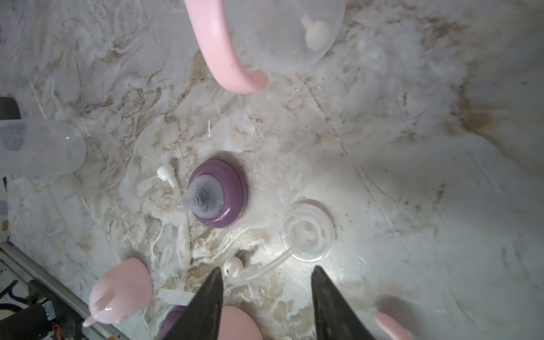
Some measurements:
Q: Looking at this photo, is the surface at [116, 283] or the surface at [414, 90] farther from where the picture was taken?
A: surface at [116, 283]
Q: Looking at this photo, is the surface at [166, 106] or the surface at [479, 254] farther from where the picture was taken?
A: surface at [166, 106]
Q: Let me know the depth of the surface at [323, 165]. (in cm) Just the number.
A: 16.3
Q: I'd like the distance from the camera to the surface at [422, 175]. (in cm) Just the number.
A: 13.6
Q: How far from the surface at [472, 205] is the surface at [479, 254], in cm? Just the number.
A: 3.1
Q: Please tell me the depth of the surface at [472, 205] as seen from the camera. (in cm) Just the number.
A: 12.6
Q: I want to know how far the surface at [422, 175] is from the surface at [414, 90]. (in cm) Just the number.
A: 5.6
